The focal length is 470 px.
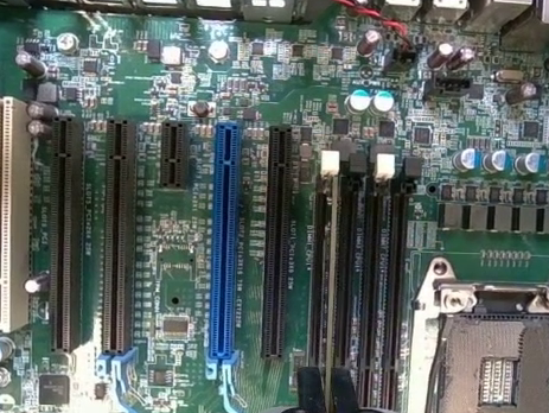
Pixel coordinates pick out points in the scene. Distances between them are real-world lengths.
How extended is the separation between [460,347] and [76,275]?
0.517ft

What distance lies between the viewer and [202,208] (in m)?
0.188

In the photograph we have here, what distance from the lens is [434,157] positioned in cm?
19.1

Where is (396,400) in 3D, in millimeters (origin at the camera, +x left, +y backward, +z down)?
(-51, -186, 80)

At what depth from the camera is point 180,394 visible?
7.32 inches

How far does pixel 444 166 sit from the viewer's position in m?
0.191

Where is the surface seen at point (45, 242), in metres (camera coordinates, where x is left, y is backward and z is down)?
(0.090, -0.185, 0.014)

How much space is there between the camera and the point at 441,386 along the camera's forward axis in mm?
187

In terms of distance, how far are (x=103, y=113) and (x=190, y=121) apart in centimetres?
3.4

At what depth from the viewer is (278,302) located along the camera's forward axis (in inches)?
7.25

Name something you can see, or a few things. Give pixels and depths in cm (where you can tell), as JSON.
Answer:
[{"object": "ram", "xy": [331, 304]}, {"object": "empty chip socket", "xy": [496, 363], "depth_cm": 18.8}, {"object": "green board", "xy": [171, 283], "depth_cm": 18.7}]

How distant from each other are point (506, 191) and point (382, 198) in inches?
2.11

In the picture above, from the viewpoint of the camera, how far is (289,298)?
188 millimetres

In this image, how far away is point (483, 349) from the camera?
0.615 feet

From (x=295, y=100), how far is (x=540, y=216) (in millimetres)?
110
